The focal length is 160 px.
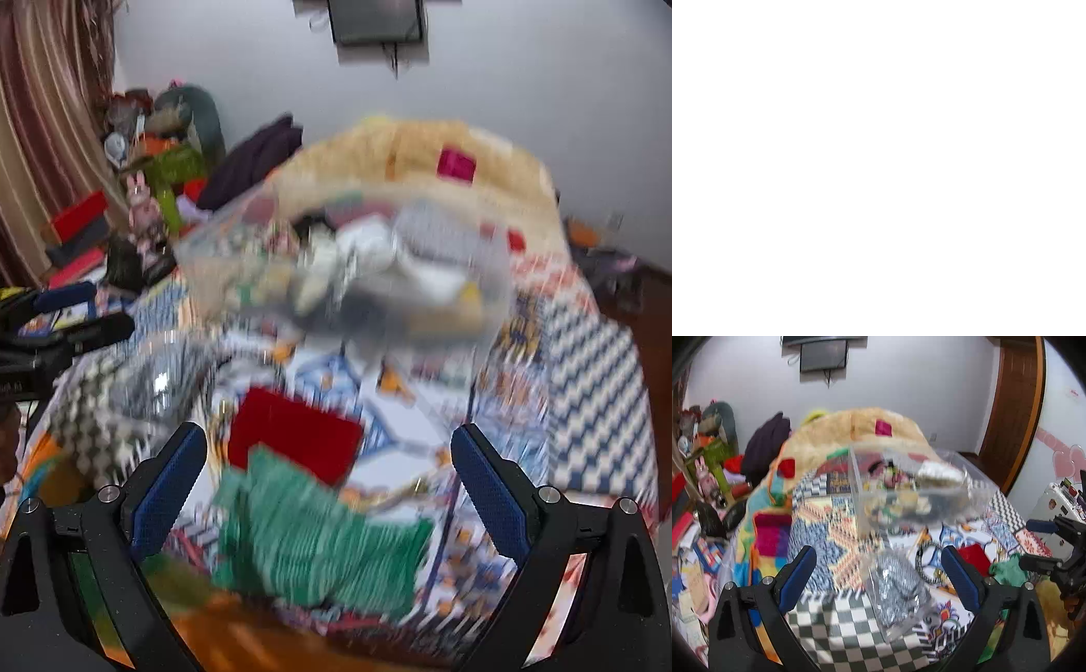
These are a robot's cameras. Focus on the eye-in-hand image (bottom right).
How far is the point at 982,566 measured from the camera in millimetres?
174

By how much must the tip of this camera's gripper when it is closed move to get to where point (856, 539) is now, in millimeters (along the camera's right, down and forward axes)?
(-32, 16, 84)

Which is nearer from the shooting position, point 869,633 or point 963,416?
point 869,633

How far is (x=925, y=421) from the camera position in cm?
157.2

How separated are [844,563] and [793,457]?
53.5cm

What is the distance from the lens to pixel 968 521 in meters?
0.267

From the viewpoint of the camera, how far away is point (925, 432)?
1670 mm

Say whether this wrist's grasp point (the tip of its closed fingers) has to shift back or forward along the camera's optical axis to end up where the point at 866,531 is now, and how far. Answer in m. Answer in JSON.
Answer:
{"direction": "forward", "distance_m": 0.088}

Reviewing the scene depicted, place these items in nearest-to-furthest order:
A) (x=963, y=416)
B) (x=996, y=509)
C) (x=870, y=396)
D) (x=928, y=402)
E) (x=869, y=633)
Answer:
1. (x=869, y=633)
2. (x=996, y=509)
3. (x=870, y=396)
4. (x=928, y=402)
5. (x=963, y=416)

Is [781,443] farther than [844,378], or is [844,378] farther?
[844,378]

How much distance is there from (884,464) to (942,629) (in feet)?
0.916

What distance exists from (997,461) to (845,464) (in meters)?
2.158

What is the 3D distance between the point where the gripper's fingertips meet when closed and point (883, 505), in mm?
66

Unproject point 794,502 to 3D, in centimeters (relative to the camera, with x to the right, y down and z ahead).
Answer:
(-16.8, 0.0, 28.7)

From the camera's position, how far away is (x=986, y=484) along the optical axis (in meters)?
0.261

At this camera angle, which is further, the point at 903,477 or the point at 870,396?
the point at 870,396

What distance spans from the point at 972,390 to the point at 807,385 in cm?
187.0

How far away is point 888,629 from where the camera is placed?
0.121 m

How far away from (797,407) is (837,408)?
0.388 meters

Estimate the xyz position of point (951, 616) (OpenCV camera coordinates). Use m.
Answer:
(0.085, 0.132, 0.136)

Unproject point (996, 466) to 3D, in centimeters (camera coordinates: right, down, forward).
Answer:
(159.9, -49.6, 170.2)

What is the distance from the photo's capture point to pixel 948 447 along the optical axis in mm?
1897

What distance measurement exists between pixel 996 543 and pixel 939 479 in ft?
0.537

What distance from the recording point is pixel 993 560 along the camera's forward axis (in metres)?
0.200

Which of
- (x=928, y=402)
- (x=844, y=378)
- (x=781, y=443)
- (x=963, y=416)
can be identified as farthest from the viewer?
(x=963, y=416)

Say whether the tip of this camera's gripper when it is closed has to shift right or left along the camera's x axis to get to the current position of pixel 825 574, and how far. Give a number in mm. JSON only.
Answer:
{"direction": "left", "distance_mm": 64}

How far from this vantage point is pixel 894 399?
4.368 ft
